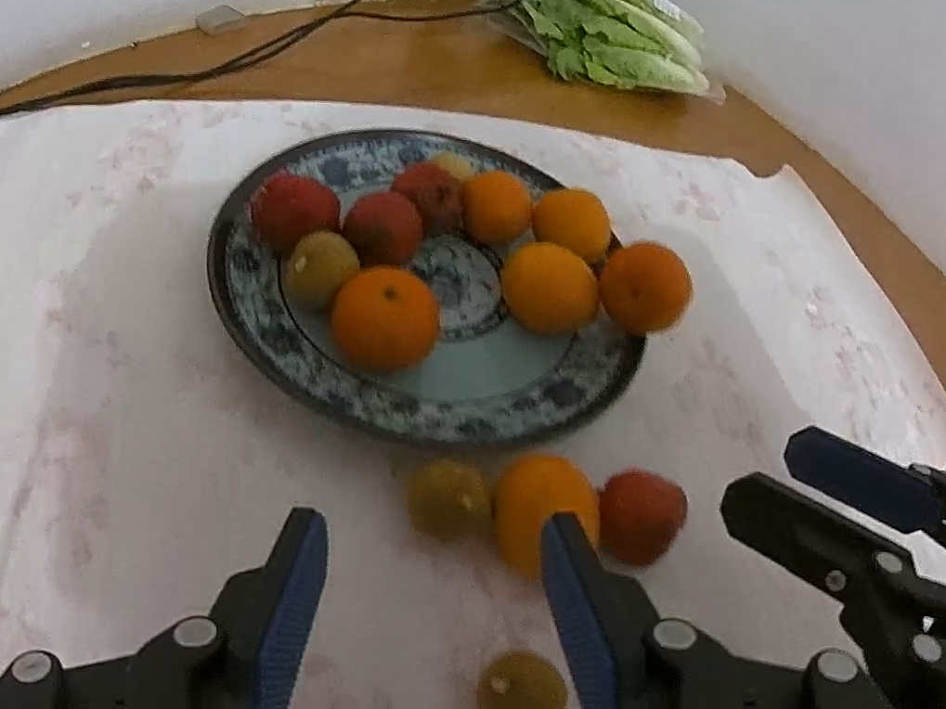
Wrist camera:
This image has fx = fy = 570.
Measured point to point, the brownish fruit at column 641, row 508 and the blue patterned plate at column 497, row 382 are 68 millimetres apart.
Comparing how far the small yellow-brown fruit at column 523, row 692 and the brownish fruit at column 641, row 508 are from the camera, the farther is the brownish fruit.
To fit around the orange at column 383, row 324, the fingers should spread 35 millimetres.
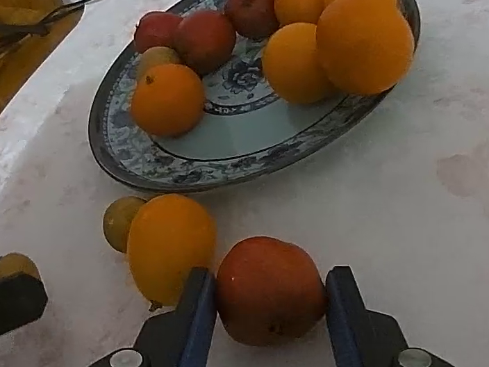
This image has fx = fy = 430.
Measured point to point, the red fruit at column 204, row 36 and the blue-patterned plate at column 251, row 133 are 59 millimetres apart.
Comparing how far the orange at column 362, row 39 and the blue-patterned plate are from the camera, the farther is the blue-patterned plate.
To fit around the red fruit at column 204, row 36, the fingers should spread 30 millimetres.
